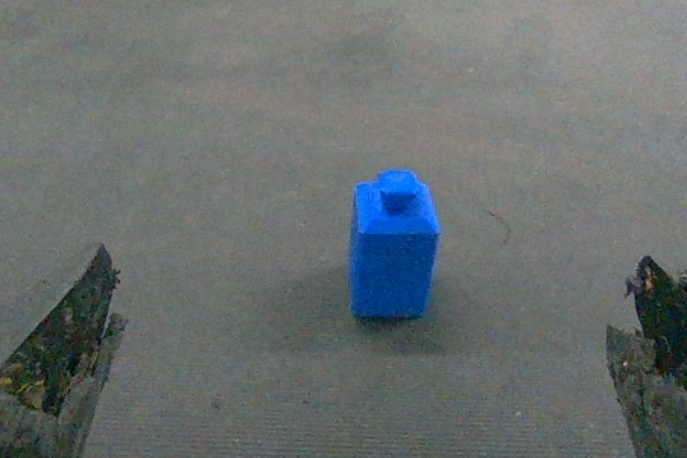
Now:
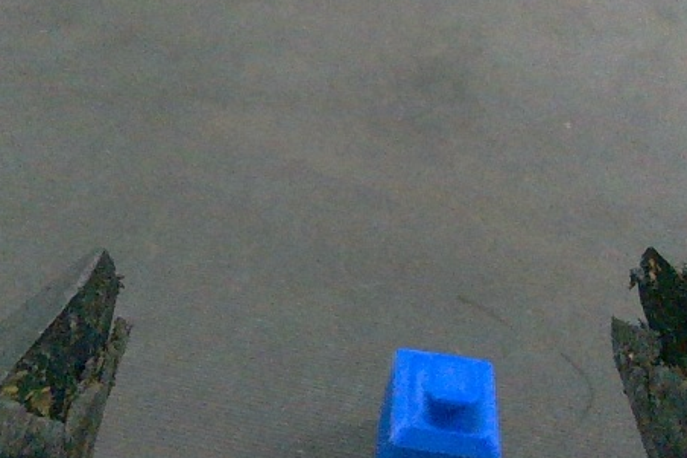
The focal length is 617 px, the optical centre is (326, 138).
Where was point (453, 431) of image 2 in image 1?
[403, 218]
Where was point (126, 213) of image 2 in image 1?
[112, 159]
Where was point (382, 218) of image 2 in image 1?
[329, 142]
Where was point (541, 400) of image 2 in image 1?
[472, 237]
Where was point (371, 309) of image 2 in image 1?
[330, 198]
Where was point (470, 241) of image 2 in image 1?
[403, 149]
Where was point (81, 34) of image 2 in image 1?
[39, 43]
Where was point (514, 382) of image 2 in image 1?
[449, 229]
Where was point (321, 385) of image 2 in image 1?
[298, 248]
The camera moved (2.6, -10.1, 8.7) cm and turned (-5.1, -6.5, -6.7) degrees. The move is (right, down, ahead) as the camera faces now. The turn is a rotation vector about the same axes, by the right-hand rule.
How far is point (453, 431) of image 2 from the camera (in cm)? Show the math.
Same point in image 1: (403, 218)
Lens distortion: small
With the camera's turn undone = (403, 218) rotated by (5.1, 6.5, 6.7) degrees = (468, 176)
Shift in y = 176 - 431 = -255 px
Pixels from centre = 176 - 138 = 38 px
Depth = (focal length · move down - pixels from centre · move ahead) / shift = (617 · (-10.1) - 38 · 8.7) / (-255) = (-6231.7 - 330.6) / (-255) = -6562.3 / (-255) = 25.7 cm
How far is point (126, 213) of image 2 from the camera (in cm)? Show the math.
Same point in image 1: (112, 159)
Lens distortion: small
With the camera's turn undone = (112, 159) rotated by (5.1, 6.5, 6.7) degrees = (189, 84)
Shift in y = 84 - 213 = -129 px
Pixels from centre = 84 - 138 = -54 px
Depth = (focal length · move down - pixels from centre · move ahead) / shift = (617 · (-10.1) - (-54) · 8.7) / (-129) = (-6231.7 - (-469.8)) / (-129) = -5761.9 / (-129) = 44.7 cm
